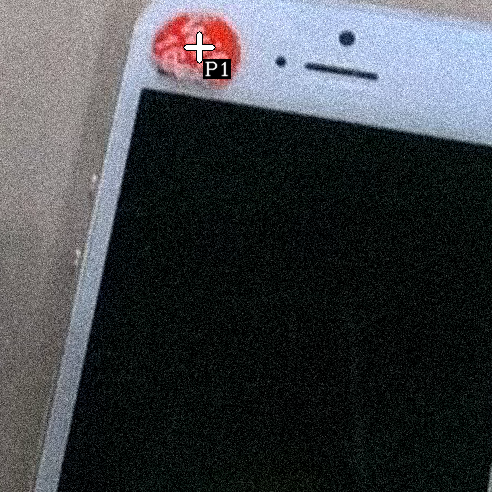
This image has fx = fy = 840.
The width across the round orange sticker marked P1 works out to 11 mm.
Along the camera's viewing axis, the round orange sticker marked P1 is 110 mm out.
